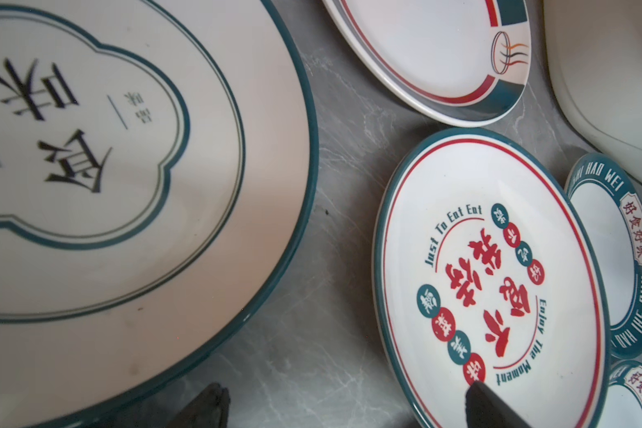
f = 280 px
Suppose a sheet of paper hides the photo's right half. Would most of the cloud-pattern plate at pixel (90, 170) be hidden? No
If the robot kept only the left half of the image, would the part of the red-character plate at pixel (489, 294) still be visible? No
